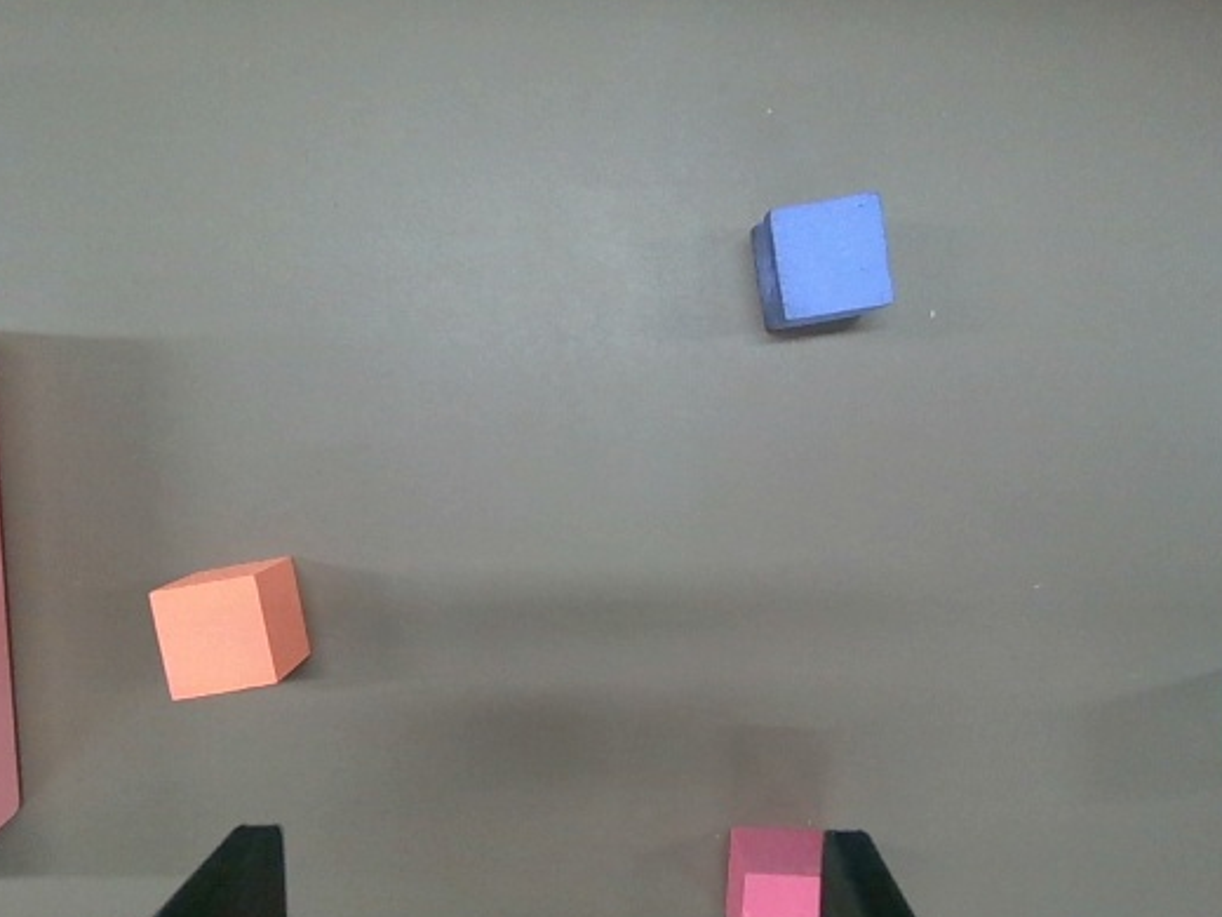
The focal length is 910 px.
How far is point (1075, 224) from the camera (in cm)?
53.2
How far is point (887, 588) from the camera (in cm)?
55.6
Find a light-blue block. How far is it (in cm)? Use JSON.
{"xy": [818, 250], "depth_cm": 47.6}
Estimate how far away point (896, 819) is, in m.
0.57
